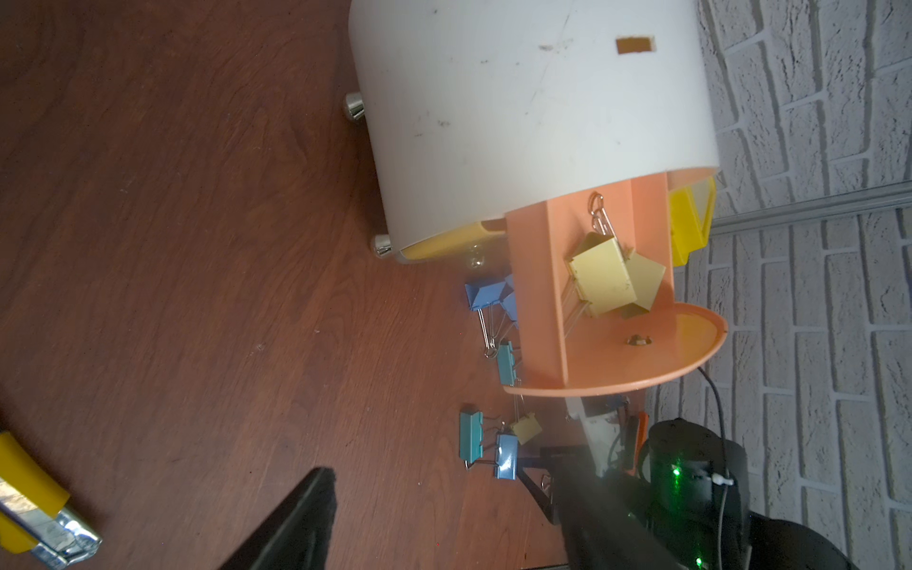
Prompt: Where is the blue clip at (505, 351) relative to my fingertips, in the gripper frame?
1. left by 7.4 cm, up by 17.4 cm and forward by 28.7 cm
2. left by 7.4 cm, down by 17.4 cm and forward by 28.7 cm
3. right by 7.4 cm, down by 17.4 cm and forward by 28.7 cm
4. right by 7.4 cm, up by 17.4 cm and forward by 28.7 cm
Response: 3

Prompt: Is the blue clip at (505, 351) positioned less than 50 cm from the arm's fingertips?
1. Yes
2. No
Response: 1

